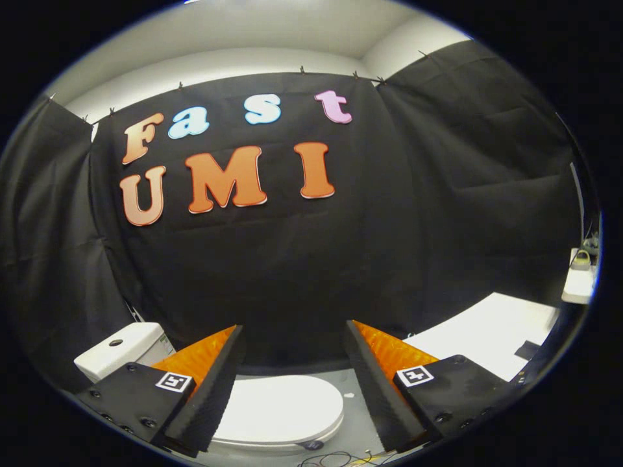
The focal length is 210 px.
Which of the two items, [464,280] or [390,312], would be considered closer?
[464,280]

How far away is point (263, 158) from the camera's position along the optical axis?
100.4cm

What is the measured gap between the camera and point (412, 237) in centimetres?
111.2

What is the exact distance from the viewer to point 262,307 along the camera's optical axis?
3.309 feet

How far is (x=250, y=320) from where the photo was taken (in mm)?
1009

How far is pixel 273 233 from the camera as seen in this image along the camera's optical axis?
1.00 meters

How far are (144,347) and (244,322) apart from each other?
683mm

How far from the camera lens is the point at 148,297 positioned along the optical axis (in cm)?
96.0

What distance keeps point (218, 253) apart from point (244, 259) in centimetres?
13.4

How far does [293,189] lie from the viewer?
1025 millimetres

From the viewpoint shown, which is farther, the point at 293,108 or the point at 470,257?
the point at 293,108

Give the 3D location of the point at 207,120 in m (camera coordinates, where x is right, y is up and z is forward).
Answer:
(-0.574, 0.758, 0.954)

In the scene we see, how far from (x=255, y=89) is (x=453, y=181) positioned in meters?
1.33

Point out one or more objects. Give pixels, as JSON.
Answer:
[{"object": "white shelf", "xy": [579, 282]}, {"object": "white tank", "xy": [122, 350]}, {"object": "white tabletop", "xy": [482, 335]}]

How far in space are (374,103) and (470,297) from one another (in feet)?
5.05

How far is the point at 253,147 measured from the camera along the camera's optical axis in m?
1.00

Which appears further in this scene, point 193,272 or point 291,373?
point 291,373

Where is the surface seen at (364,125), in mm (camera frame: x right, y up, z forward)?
(346, 780, 1151)
